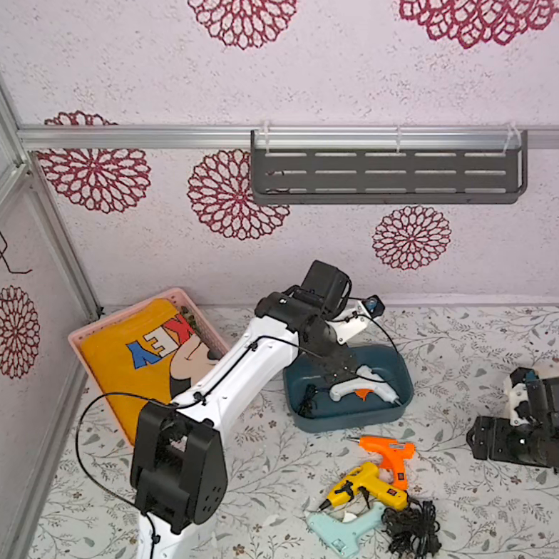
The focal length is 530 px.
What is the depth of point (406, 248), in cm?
117.6
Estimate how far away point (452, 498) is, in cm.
94.4
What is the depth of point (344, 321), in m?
0.837
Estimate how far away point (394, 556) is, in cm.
87.3
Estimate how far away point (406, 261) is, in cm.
120.8
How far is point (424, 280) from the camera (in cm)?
124.4
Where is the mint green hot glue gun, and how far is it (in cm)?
(342, 536), 87.8 cm
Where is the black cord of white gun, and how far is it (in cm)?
(306, 411), 102.6 cm
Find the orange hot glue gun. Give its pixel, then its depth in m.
(393, 453), 0.979 m
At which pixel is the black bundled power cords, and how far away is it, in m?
(413, 531), 0.874 m
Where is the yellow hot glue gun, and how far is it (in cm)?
(365, 478), 94.0 cm
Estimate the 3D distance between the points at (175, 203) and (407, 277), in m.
0.536
